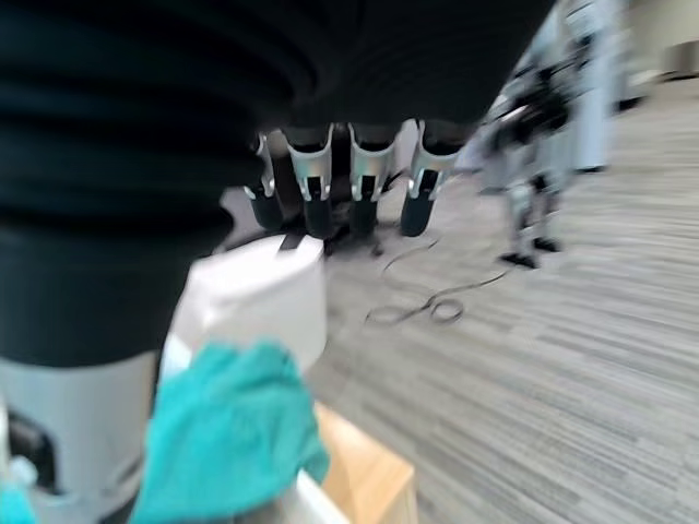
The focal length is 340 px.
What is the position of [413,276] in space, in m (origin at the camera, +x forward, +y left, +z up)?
(1.496, -0.349, 0.008)

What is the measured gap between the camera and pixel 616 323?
1.001 m

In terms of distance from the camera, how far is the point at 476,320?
1.161m

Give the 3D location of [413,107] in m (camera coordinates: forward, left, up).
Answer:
(0.072, -0.017, 0.035)

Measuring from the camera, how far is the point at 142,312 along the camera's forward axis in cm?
6.0

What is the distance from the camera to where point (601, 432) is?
0.772m

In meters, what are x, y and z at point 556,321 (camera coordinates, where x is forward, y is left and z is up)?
(1.065, -0.687, -0.132)

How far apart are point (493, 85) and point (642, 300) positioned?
1336 millimetres

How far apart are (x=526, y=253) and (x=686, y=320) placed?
0.541m

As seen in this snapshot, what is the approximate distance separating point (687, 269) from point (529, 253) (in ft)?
1.527

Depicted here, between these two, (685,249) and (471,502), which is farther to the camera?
(685,249)

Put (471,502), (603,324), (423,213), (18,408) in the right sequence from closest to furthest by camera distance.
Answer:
(18,408) → (423,213) → (471,502) → (603,324)

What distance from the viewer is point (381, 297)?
1.423m

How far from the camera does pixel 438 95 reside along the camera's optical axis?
0.227 ft

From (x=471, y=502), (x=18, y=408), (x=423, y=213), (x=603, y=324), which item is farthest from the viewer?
(x=603, y=324)

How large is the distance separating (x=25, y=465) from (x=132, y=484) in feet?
0.065

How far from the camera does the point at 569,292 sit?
1152mm

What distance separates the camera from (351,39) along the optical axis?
0.054 metres

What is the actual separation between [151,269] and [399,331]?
1.208m

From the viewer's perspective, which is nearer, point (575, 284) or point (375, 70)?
point (375, 70)

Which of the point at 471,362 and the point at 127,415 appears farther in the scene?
the point at 471,362

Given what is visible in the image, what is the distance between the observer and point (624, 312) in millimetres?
1028

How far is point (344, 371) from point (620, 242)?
115.1 centimetres
